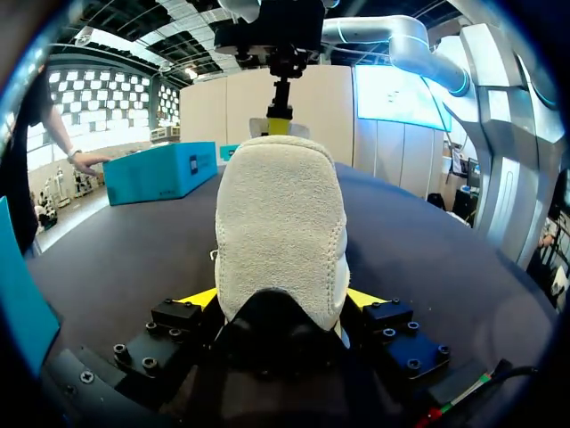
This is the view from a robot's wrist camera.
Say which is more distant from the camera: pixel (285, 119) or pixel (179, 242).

pixel (179, 242)

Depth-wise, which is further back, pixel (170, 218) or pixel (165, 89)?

pixel (165, 89)

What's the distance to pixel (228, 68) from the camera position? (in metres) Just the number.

3.970

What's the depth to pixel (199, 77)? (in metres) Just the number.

4.089

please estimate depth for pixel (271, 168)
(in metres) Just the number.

0.073

